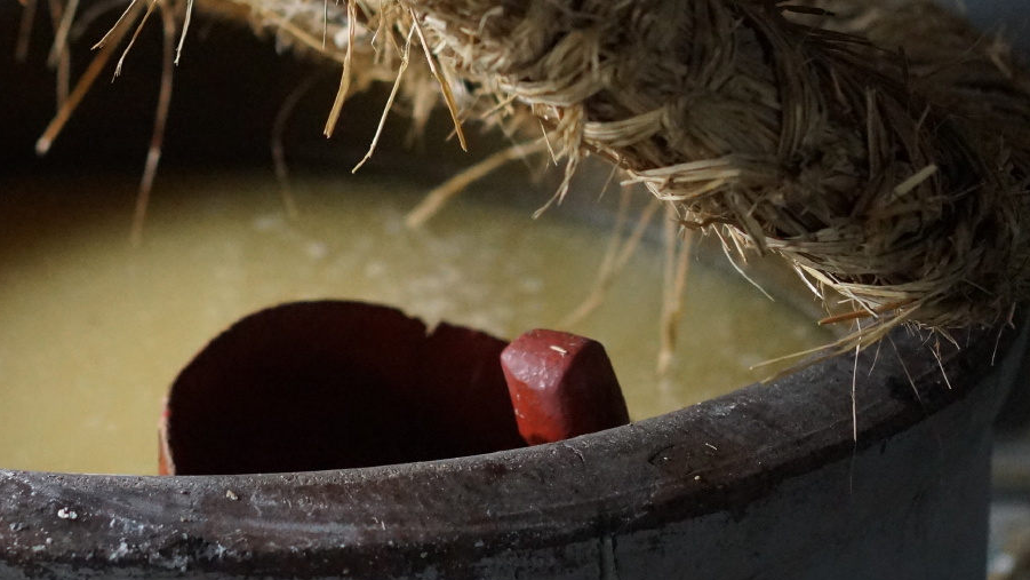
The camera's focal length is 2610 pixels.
[request] From this vantage point, how far off is the red ceramic scoop seen at (337, 395)?
A) 1.53 m
B) 0.76 m
[reply] A
